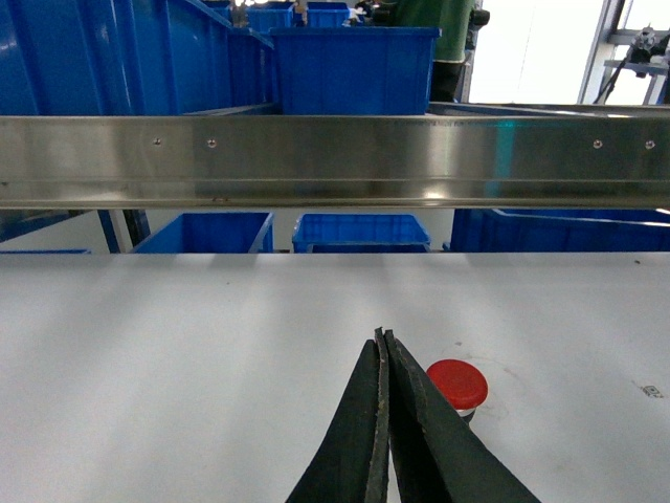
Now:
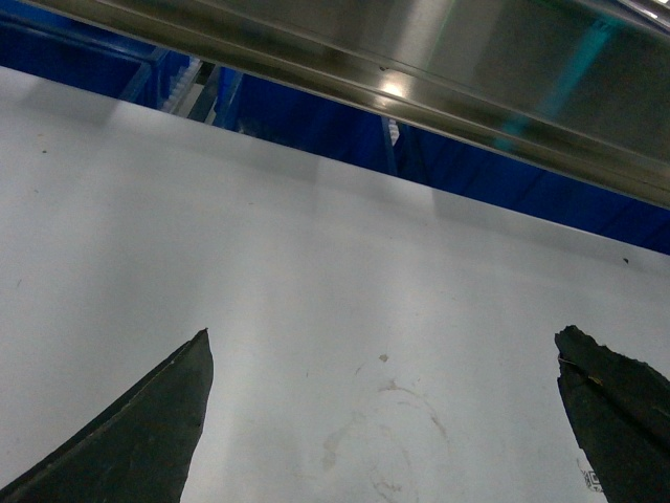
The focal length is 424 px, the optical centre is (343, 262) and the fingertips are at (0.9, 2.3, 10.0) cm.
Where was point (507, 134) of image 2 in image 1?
[489, 196]
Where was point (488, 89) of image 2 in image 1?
[467, 174]
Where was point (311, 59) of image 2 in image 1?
[359, 193]
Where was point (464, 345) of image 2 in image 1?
[514, 329]
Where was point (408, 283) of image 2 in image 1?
[463, 304]
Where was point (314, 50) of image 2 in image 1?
[359, 188]
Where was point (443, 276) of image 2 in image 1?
[487, 296]
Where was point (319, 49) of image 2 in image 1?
[363, 186]
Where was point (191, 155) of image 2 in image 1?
[305, 269]
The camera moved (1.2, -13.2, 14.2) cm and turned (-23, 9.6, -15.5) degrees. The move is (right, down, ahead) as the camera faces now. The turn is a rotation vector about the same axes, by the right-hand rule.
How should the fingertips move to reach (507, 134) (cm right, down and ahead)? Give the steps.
In image 1: (489, 196)
Lens distortion: small
Without the rotation = (489, 196) rotated by (23, -9.6, 15.5) degrees = (465, 48)
Parallax in y = 48 - 134 = -86 px
Pixels from centre = 48 - 262 = -214 px
Depth = (focal length × move down - pixels from centre × move ahead) / parallax = (424 × (-13.2) - (-214) × 14.2) / (-86) = (-5596.8 - (-3038.8)) / (-86) = -2558 / (-86) = 29.7 cm
Right of the camera = (x - centre x) × depth / focal length = (507 - 343) × 29.7 / 424 = 11.5 cm
Down from the camera = (y - centre y) × depth / focal length = (134 - 262) × 29.7 / 424 = -9.0 cm
From the fingertips = (right, down, depth) - fingertips = (11.5, -9.0, 29.7) - (0.9, 2.3, 10.0) = (10.6, -11.3, 19.7) cm
Between the fingers? no
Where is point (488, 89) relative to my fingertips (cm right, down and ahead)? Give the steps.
In image 1: (467, 174)
Lens distortion: small
Without the rotation = (467, 174) rotated by (23, -9.6, 15.5) degrees = (453, 14)
Parallax in y = 14 - 89 = -75 px
Pixels from centre = 14 - 262 = -248 px
Depth = (focal length × move down - pixels from centre × move ahead) / parallax = (424 × (-13.2) - (-248) × 14.2) / (-75) = (-5596.8 - (-3521.6)) / (-75) = -2075.2 / (-75) = 27.7 cm
Right of the camera = (x - centre x) × depth / focal length = (488 - 343) × 27.7 / 424 = 9.5 cm
Down from the camera = (y - centre y) × depth / focal length = (89 - 262) × 27.7 / 424 = -11.3 cm
From the fingertips = (right, down, depth) - fingertips = (9.5, -11.3, 27.7) - (0.9, 2.3, 10.0) = (8.6, -13.6, 17.7) cm
Between the fingers? no
